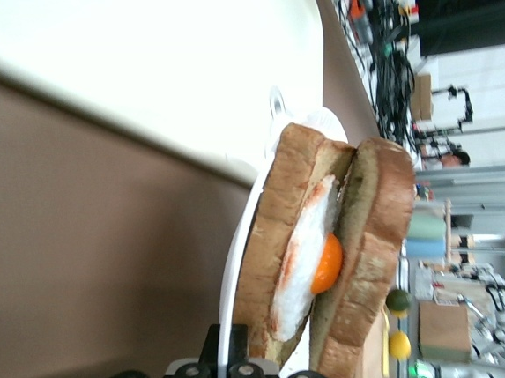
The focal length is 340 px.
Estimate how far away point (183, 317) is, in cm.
21.8
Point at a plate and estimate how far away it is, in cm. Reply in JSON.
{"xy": [231, 264], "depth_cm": 14.8}
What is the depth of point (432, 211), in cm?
101.4
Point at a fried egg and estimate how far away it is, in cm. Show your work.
Location: (326, 264)
Opposite edges: (288, 340), (336, 180)
Span in the image = sqrt((336 - 288)^2 + (340 - 180)^2) = 167 px
Physical span ≈ 8.8 cm
Distance = focal length * physical span / span in the image = 340 * 8.8 / 167 = 17.9 cm
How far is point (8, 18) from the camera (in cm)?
12.7
